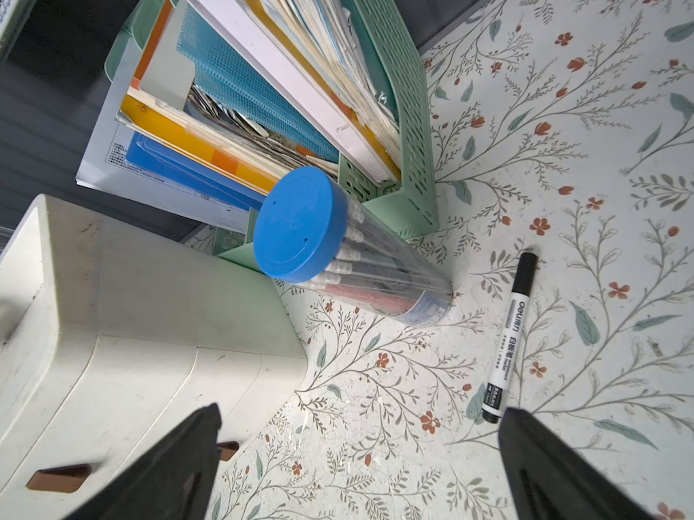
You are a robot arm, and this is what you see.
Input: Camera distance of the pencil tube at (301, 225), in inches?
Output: 6.8 inches.
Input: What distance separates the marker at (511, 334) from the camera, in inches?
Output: 10.1 inches.
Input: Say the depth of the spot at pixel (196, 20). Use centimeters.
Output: 26.7 centimeters.
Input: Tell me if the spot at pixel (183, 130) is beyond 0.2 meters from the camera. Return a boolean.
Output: True
